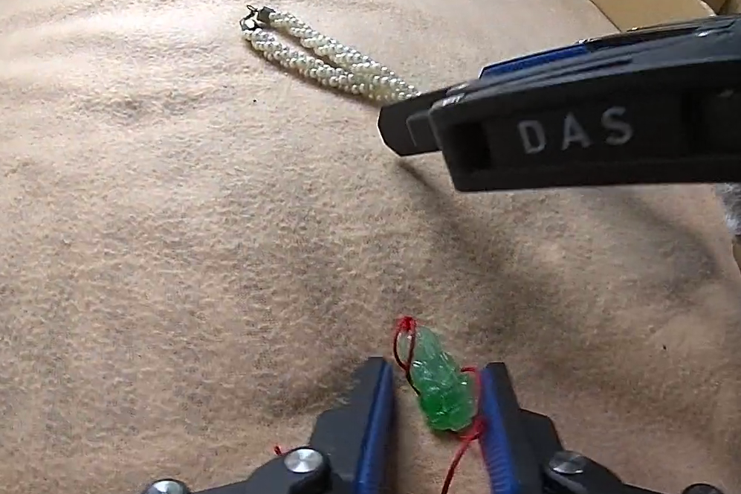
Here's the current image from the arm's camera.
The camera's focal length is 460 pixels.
What's the depth to the tan blanket @ (118, 251)?
Answer: 11.7 cm
What width must the gripper clear to close on the green jade pendant @ (444, 388)?
Answer: 1.3 cm
Give me the range from the camera to the green jade pendant @ (444, 388).
Answer: 11.3 cm
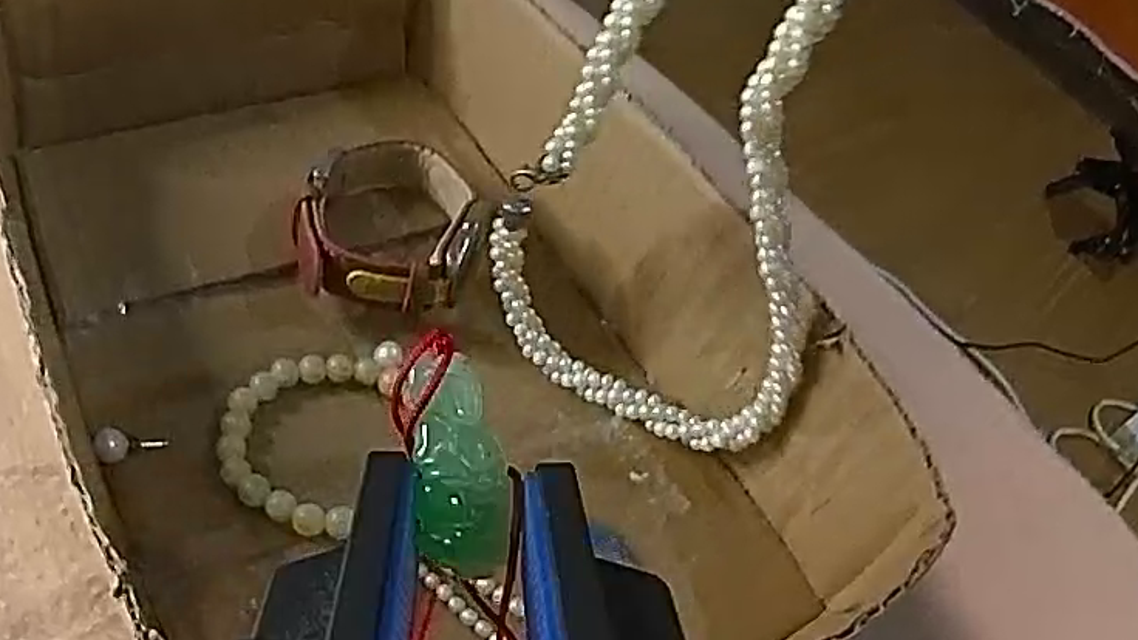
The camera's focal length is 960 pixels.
What's the depth to the brown watch @ (378, 167)?
Answer: 30.2 cm
What width must the gripper clear to close on the brown watch @ (378, 167)?
Answer: 5.4 cm
Give me the range from the camera to the cardboard box @ (153, 110).
Answer: 31.1 cm
